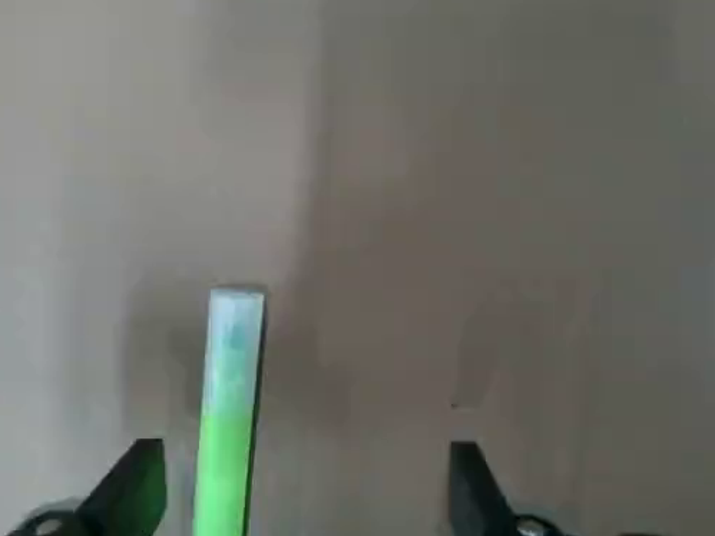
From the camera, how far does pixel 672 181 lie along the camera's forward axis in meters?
0.163

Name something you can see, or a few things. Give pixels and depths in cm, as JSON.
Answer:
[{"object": "green stick", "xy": [225, 446], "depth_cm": 15.5}]

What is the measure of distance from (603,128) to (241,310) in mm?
115

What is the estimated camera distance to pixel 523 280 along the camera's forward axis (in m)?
0.164

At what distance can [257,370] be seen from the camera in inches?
6.19

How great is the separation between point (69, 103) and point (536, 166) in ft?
0.442

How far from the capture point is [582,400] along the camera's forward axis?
17.0 cm

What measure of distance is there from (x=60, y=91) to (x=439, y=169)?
110 mm

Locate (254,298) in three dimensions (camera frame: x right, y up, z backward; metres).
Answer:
(-0.029, -0.009, -0.154)

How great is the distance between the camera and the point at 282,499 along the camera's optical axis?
0.549 ft

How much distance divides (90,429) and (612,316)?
161 mm

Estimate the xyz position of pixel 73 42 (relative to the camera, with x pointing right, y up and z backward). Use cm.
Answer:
(-8.0, 6.4, -15.4)

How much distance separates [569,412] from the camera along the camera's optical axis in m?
0.170

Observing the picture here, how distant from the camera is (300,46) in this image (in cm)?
15.4

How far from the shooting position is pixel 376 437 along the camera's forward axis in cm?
16.7
